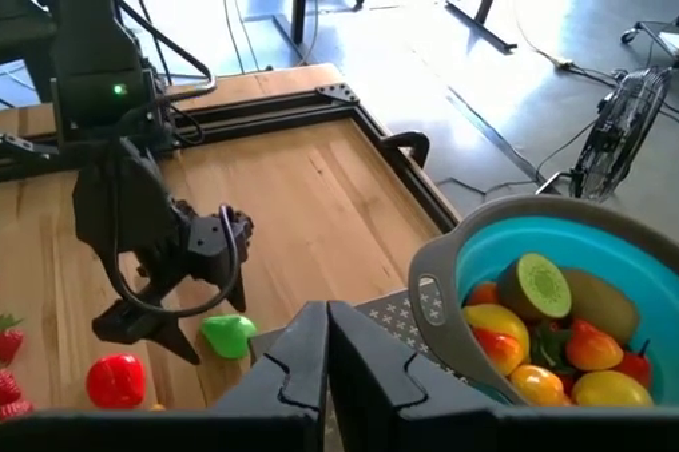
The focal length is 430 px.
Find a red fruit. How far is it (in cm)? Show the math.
Position in the image: (116, 373)
Edge pixels: (86, 381), (145, 381)
Apparent size = 145 - 86 = 59 px
Real size ~ 5.4 cm
Distance from the camera = focal length * real size / apparent size = 430 * 5.4 / 59 = 39.4 cm
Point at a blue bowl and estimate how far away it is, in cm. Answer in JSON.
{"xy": [590, 240], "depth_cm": 33.9}
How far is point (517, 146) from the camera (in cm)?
220.1
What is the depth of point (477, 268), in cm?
33.3
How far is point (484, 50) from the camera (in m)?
2.889
